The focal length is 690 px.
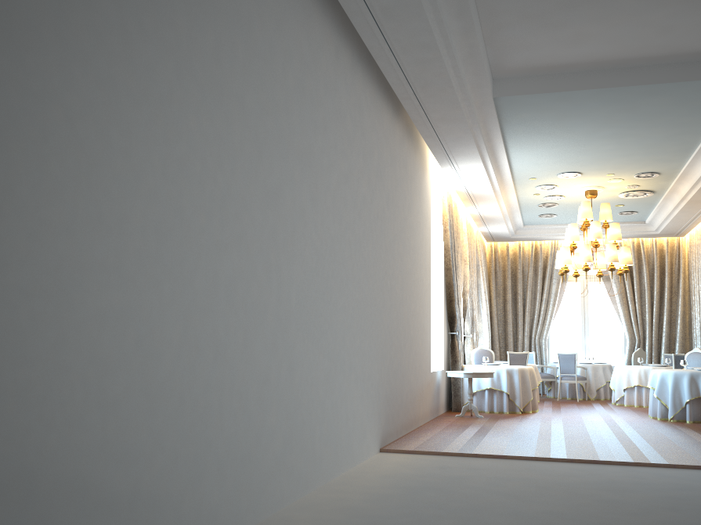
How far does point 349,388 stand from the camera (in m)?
6.76

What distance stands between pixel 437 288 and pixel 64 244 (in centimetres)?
1028

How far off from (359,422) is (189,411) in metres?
3.50

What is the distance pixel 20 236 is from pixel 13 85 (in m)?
0.56

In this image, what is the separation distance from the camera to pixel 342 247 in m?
6.63

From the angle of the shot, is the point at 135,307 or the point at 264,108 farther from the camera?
the point at 264,108

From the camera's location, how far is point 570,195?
1429 cm

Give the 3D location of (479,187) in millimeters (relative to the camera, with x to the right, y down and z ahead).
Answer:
(2340, -1361, 12555)

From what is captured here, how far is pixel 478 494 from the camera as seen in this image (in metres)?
5.63

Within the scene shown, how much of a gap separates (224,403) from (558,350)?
870 inches

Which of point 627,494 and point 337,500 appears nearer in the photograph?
point 337,500

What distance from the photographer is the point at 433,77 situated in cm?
752

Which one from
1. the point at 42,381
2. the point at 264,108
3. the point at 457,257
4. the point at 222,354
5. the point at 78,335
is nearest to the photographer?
the point at 42,381

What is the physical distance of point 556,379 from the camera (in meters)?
16.6

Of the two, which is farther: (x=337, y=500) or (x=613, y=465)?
(x=613, y=465)

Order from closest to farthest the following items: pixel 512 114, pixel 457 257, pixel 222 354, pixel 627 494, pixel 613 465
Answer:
pixel 222 354 → pixel 627 494 → pixel 613 465 → pixel 512 114 → pixel 457 257

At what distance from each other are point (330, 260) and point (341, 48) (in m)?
2.11

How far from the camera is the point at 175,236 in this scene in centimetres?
370

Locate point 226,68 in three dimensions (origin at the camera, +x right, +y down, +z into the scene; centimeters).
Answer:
(-77, -120, 433)

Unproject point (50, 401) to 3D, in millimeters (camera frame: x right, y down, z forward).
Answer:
(-1186, 552, 2758)

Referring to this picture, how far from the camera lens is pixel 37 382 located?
2691mm

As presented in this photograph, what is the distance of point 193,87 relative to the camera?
12.8ft

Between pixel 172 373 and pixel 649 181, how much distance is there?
11.6 m
